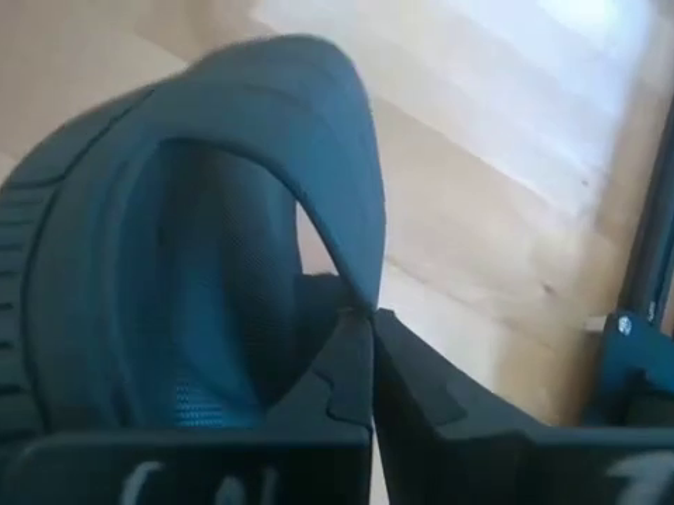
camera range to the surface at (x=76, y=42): 246 millimeters
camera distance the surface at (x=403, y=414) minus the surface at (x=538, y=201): -251 millimeters
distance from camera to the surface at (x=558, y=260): 322 millimeters
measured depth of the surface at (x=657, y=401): 256 millimeters
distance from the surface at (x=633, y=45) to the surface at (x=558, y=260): 200 millimeters
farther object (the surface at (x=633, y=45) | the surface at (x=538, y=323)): the surface at (x=633, y=45)
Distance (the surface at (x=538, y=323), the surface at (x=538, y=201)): 86 millimeters
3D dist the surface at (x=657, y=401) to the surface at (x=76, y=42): 379 millimeters
